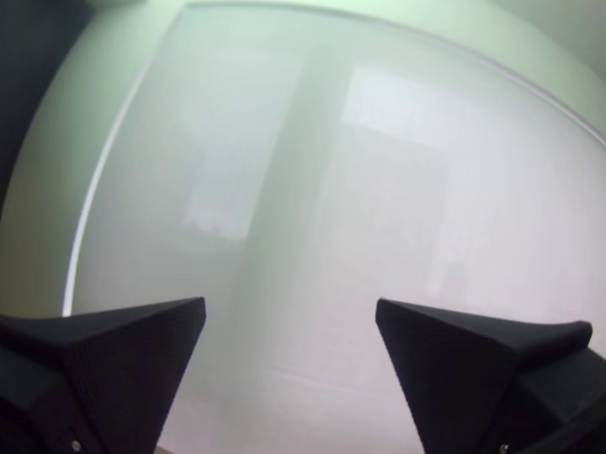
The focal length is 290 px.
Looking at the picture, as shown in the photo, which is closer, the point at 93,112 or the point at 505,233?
the point at 505,233

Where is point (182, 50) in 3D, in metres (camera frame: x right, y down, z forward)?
(-0.364, -0.550, 0.718)

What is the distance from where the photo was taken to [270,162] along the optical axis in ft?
2.124

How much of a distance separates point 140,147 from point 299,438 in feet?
2.743

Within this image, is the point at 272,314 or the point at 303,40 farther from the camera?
the point at 303,40

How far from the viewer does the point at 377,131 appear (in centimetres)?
65.5

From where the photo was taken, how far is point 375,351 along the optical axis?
1.901 ft

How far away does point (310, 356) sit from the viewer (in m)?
0.581

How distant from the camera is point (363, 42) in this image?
0.700m

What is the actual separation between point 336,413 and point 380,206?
481 millimetres

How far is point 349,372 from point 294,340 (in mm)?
144

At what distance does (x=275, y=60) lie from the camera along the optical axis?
0.695 meters

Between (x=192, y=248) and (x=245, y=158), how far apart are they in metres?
0.240

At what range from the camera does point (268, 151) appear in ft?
2.140

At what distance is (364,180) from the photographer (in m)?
0.637

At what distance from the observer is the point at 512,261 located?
602 mm

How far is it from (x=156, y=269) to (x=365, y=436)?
64.0 cm

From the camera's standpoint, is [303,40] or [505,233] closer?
[505,233]

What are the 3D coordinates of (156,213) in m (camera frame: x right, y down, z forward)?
(-0.351, -0.033, 0.637)

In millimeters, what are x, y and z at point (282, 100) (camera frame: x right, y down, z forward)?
(-49, -315, 673)

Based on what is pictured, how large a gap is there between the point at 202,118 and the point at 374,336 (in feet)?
2.180
